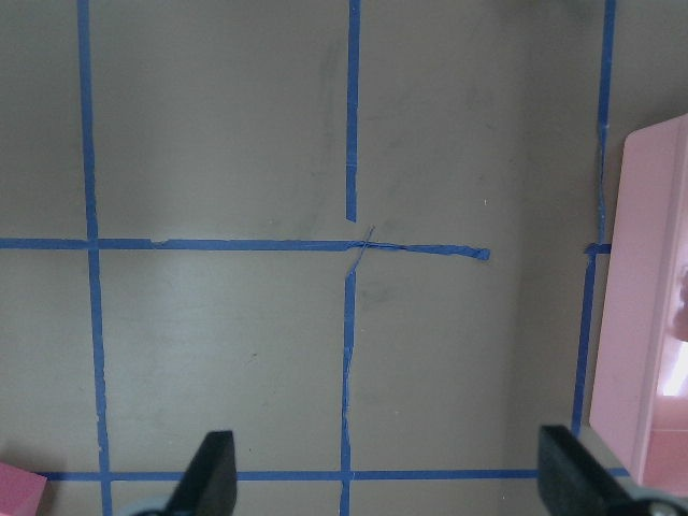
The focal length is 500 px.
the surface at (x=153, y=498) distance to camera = 0.505 m
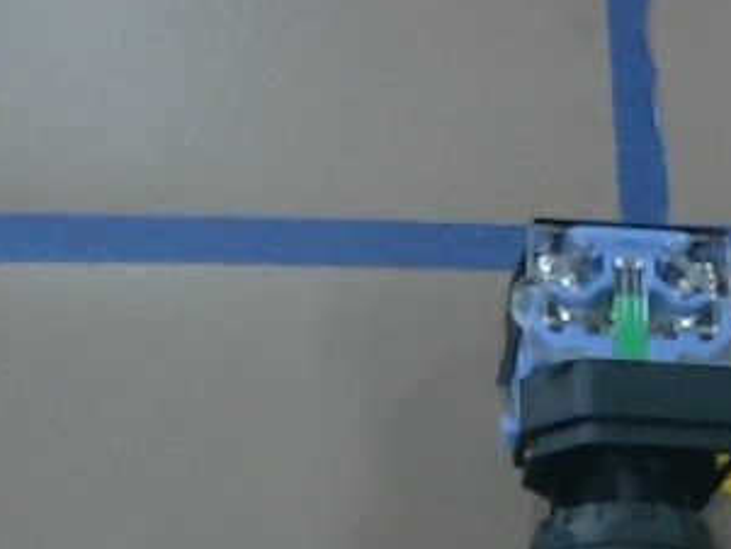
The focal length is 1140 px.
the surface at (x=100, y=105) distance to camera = 0.229 m
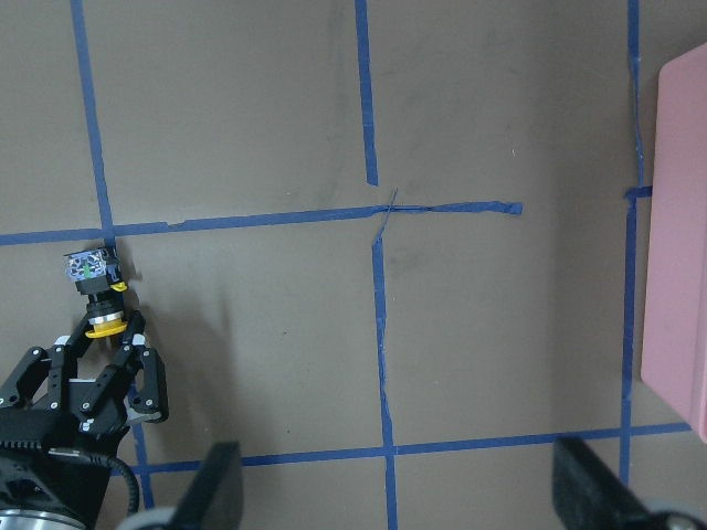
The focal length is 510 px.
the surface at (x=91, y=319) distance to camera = 0.446 m
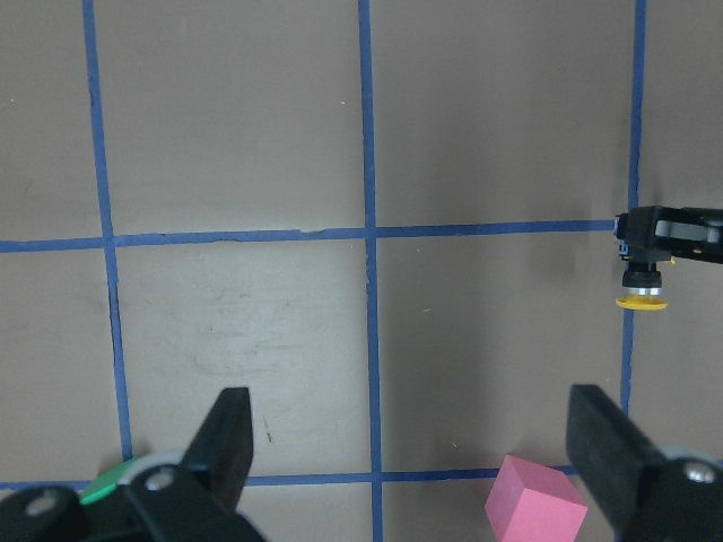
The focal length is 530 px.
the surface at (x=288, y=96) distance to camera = 0.464 m
